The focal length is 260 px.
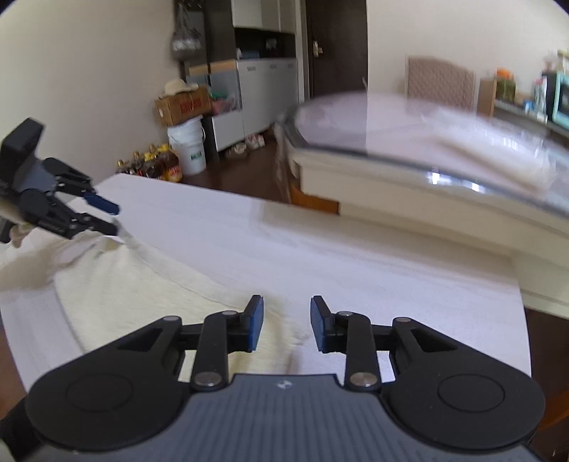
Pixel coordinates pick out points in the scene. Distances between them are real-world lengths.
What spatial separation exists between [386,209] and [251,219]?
17.0 centimetres

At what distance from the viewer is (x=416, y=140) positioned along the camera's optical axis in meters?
0.310

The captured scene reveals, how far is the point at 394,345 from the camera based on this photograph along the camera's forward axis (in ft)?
0.271

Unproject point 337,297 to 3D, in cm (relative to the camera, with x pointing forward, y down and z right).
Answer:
(23.1, 5.1, 4.8)

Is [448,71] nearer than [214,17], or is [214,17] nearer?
[448,71]

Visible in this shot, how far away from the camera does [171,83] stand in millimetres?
1723

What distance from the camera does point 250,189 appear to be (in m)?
1.801

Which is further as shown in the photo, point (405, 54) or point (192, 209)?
point (405, 54)

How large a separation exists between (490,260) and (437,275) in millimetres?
90

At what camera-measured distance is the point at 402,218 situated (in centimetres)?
30.1

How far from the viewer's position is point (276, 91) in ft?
8.543

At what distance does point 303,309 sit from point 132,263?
0.694 feet

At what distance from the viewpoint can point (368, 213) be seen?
320mm

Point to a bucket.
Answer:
(189, 149)

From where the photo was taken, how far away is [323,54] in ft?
8.765

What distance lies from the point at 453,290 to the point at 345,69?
10.696 ft

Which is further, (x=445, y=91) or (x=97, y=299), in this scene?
(x=445, y=91)

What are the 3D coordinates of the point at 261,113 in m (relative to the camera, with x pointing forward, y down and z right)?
(2.504, -1.318, -0.238)
